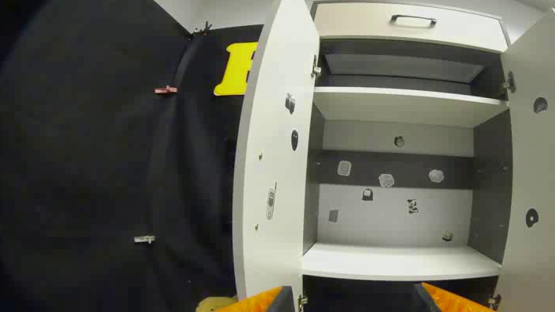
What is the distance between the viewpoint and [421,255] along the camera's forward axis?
526 mm

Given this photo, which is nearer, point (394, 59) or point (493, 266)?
point (493, 266)

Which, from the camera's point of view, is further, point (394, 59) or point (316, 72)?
point (394, 59)

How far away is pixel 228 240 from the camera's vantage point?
37.27 inches

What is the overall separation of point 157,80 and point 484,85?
125.3 cm

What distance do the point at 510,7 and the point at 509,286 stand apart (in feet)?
5.822

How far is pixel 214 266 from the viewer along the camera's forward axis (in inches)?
37.44

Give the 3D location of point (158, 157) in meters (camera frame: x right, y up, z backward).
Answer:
(-0.538, 0.002, -1.032)

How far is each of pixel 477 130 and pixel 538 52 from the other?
40.4 cm

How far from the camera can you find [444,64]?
569 millimetres

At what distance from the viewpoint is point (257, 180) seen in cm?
31.1

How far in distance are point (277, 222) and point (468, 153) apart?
65.3 centimetres

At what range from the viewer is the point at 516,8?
753 millimetres

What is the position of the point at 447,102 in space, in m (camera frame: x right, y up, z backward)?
(0.393, 0.157, -0.487)

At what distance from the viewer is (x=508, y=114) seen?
0.382 m

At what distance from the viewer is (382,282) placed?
0.630 meters

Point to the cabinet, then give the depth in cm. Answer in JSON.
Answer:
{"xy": [401, 262], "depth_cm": 49.3}

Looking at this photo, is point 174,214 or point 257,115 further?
point 174,214
